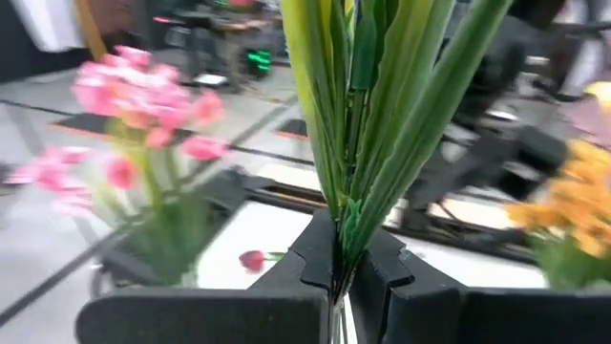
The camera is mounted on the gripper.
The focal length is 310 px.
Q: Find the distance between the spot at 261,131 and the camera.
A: 3.231 metres
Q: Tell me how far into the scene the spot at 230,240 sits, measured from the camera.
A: 0.597 metres
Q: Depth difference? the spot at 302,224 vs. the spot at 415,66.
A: 0.569 metres
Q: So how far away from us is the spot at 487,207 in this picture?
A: 0.717 metres
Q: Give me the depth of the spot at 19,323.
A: 1.334 metres
